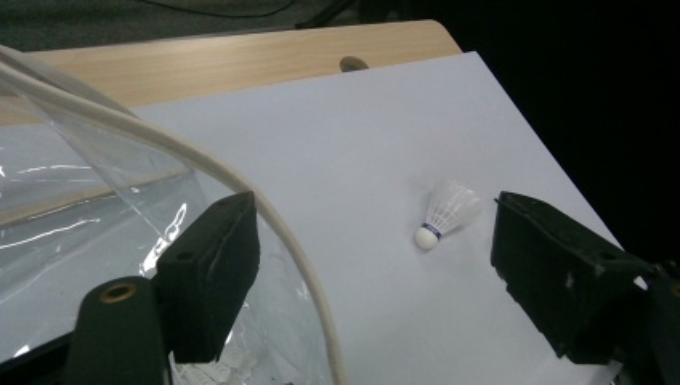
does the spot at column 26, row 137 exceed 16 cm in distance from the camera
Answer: yes
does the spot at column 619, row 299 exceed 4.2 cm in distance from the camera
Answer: yes
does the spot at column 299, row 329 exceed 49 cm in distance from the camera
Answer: no
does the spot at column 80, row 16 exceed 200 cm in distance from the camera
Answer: no
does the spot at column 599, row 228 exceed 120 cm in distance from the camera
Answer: no
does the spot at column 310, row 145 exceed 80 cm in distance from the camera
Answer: no
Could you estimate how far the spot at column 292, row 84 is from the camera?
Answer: 43.4 cm
